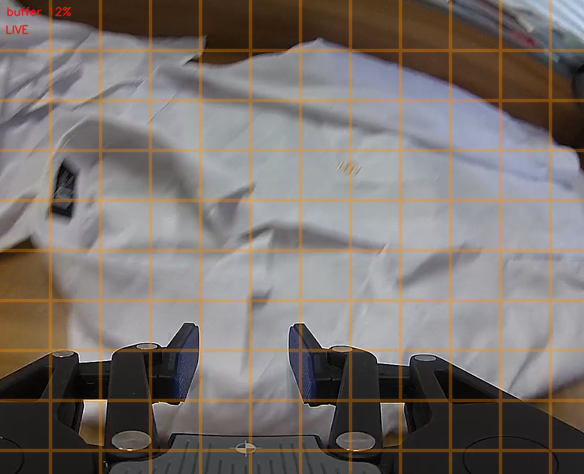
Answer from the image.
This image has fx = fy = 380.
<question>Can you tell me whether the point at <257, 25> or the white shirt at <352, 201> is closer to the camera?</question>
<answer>The white shirt at <352, 201>.</answer>
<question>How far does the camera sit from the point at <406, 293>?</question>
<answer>277 millimeters.</answer>
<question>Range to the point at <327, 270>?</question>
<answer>283 millimeters.</answer>
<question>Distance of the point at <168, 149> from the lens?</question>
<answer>258 millimeters.</answer>
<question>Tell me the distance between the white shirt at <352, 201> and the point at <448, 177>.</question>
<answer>139 millimeters.</answer>
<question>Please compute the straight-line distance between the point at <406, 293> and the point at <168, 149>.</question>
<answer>203 millimeters.</answer>
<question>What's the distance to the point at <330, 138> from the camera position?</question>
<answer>381 millimeters.</answer>
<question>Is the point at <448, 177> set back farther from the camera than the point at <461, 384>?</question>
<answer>Yes.</answer>
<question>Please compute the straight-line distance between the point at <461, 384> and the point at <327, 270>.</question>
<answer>200 millimeters.</answer>
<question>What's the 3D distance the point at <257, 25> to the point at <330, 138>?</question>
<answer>188 millimeters.</answer>
